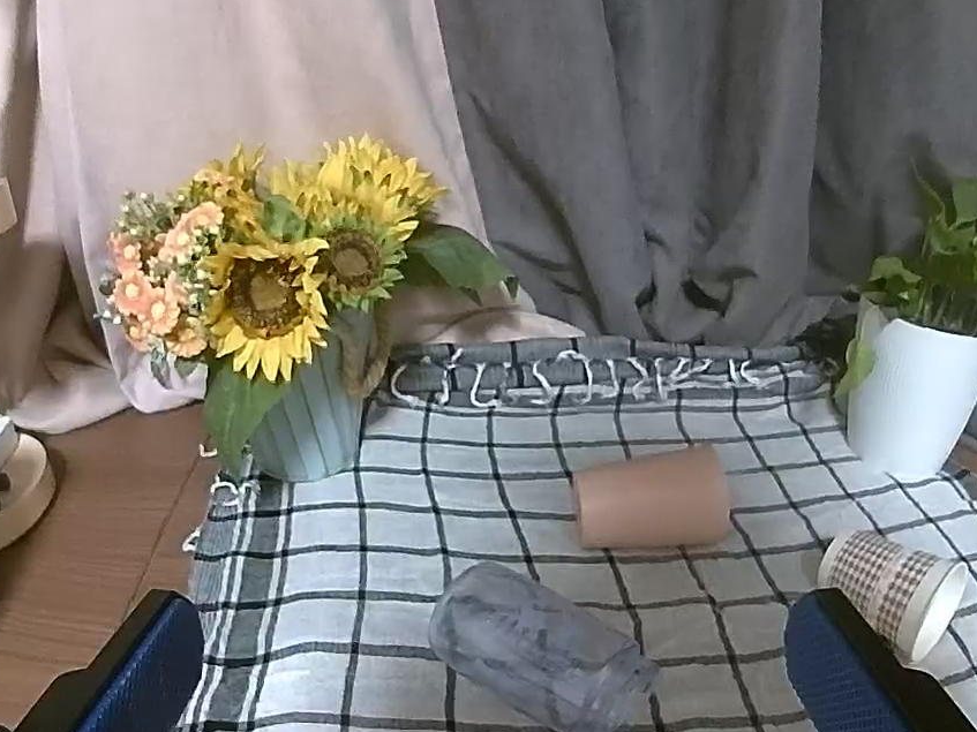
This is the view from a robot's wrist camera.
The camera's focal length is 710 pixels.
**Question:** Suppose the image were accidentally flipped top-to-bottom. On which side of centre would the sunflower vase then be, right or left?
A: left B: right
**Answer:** A

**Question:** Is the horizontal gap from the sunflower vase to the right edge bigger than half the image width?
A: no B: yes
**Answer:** B

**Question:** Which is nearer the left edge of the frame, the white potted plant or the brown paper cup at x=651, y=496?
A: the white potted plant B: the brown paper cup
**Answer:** B

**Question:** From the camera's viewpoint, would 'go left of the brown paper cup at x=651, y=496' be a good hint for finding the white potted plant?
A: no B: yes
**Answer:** A

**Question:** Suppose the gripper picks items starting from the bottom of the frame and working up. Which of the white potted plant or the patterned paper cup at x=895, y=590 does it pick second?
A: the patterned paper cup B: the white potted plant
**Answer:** B

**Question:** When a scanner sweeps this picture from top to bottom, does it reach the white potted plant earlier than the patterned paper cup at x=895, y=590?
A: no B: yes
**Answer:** B

